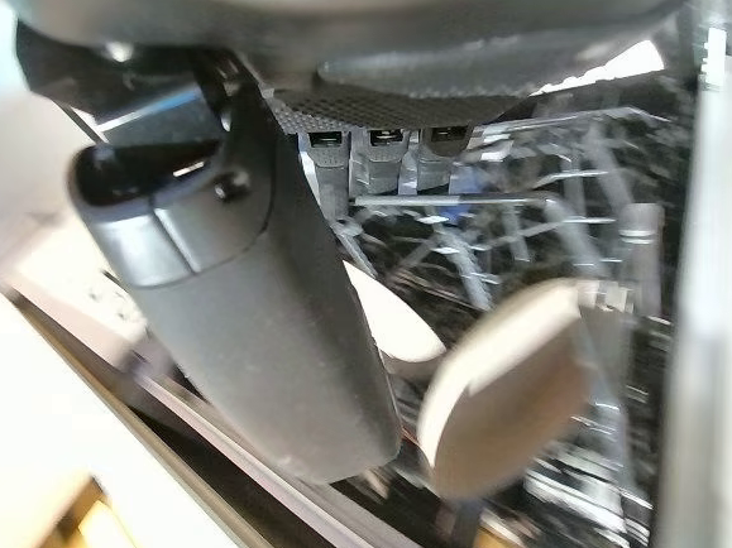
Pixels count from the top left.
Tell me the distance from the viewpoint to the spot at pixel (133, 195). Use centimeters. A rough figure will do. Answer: That's 5 centimeters.
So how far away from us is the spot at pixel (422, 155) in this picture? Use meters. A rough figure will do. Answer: 0.14 meters, roughly.
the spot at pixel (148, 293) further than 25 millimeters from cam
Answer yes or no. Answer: yes
